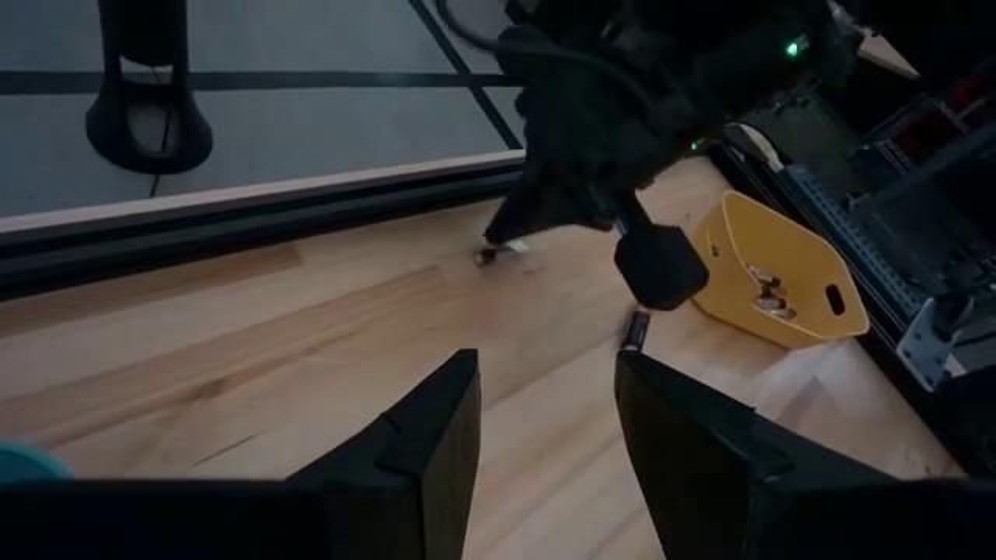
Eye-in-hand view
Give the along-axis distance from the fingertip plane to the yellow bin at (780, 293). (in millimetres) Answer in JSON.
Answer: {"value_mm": 350}
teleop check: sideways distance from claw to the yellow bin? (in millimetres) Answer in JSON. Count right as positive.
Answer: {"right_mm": 255}
